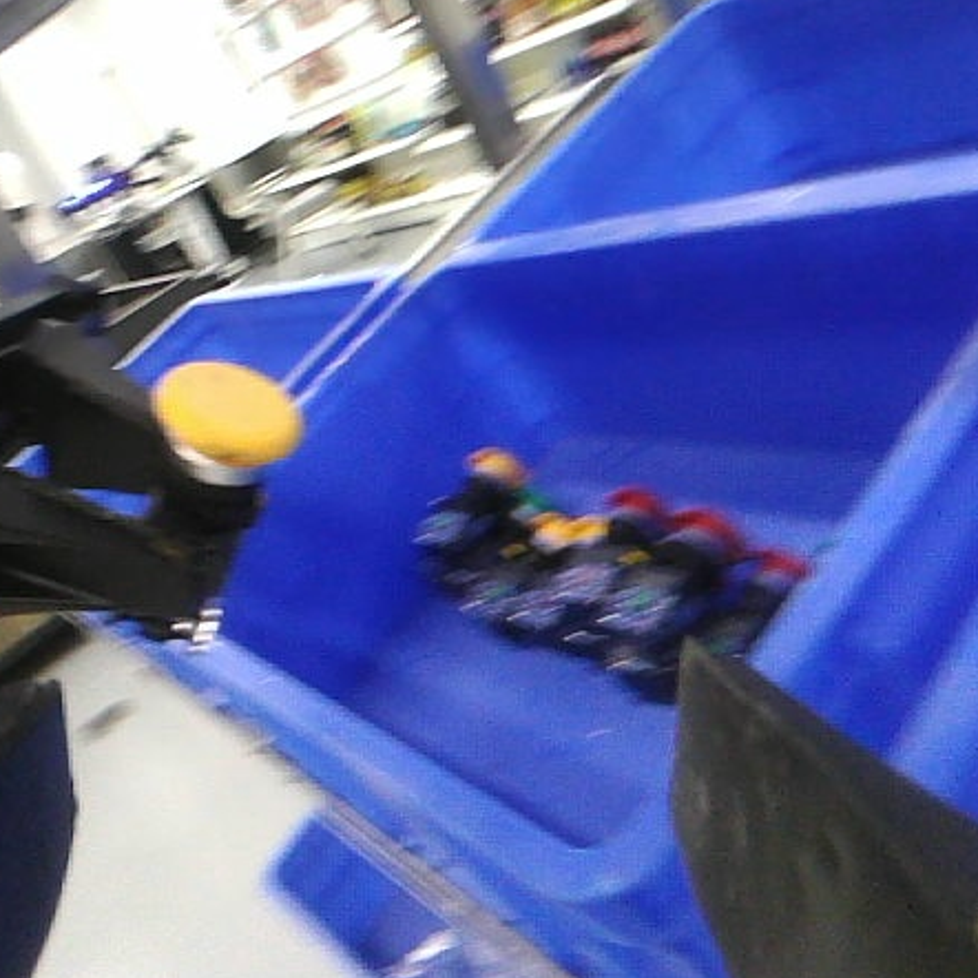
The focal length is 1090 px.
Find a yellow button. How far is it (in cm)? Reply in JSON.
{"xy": [215, 408], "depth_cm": 27.5}
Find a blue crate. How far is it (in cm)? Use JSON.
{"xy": [875, 56], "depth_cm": 77.0}
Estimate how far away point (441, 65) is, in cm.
135.2
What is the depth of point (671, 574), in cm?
51.7
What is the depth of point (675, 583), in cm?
51.0
